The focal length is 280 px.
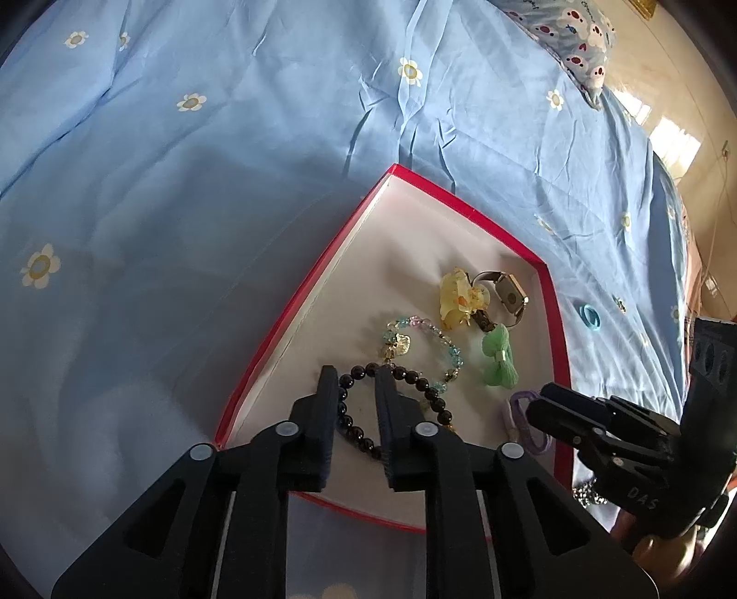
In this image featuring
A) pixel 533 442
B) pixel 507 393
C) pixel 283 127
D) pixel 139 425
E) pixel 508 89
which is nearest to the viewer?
pixel 139 425

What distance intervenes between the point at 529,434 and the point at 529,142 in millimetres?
491

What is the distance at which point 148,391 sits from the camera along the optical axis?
0.111 meters

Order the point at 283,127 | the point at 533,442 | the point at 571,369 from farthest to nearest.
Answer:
the point at 283,127 → the point at 571,369 → the point at 533,442

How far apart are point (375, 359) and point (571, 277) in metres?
0.317

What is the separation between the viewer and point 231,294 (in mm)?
157

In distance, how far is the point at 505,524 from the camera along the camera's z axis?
44 mm

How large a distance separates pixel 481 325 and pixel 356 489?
15.1 centimetres

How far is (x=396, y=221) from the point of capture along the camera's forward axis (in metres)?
0.247

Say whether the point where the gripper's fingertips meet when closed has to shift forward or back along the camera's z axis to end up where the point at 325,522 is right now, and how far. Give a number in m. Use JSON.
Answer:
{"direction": "back", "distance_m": 0.027}

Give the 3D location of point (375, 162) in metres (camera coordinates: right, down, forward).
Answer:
(0.027, -0.181, 0.334)

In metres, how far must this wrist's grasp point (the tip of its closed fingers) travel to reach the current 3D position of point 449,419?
0.063

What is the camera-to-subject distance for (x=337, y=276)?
18.7cm

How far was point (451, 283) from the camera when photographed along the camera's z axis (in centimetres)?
19.4

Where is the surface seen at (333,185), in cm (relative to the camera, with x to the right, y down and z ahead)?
(-2.2, -11.9, 27.2)

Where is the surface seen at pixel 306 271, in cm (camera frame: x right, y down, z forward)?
(-3.2, -2.1, 18.5)

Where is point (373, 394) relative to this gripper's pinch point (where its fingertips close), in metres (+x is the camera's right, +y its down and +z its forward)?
(0.010, 0.014, 0.015)

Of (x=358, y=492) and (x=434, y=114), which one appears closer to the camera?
(x=358, y=492)

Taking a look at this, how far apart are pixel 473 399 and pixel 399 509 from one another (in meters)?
0.086

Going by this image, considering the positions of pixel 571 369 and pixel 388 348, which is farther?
pixel 571 369

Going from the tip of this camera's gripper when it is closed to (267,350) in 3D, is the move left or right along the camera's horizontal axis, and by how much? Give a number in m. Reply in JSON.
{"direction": "left", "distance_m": 0.037}

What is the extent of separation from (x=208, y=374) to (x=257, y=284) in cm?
6.4

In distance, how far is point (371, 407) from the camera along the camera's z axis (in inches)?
5.55

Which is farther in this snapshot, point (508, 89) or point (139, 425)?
point (508, 89)

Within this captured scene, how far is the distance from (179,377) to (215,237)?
106mm

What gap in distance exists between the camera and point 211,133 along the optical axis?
0.871 feet

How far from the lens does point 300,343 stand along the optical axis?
0.150 m
